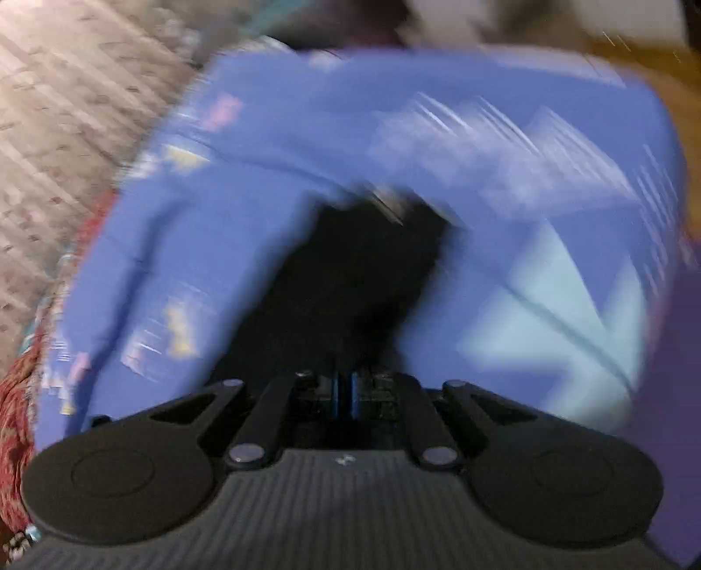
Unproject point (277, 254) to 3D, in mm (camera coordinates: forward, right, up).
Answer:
(305, -68, 30)

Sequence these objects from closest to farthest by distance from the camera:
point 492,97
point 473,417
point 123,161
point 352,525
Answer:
point 352,525
point 473,417
point 492,97
point 123,161

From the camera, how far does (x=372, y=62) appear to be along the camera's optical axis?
1.202ft

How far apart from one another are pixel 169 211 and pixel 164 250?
67 millimetres

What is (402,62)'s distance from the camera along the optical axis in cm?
33.8

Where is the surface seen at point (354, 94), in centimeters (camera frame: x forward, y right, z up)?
(34.8, 0.5, 23.0)

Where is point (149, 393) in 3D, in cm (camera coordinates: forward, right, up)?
(36.2, -26.8, -14.3)

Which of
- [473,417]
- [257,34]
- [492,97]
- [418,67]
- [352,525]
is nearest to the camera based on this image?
[352,525]

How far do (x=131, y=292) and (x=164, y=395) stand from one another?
0.782 feet

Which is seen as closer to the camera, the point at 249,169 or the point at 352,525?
the point at 352,525

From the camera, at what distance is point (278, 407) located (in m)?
0.076

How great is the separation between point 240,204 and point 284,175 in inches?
3.47

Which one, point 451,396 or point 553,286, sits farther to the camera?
point 553,286

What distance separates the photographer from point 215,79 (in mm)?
537

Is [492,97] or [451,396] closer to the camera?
[451,396]

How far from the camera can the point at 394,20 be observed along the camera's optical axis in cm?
34.9

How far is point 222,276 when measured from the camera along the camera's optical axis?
0.357 meters

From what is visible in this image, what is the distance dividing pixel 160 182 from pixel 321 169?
0.381 metres

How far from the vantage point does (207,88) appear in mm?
536

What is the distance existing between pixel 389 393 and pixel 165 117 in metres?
1.346

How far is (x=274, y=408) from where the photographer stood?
75mm

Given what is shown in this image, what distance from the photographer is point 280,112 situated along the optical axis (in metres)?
0.433

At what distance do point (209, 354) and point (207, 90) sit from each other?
542mm
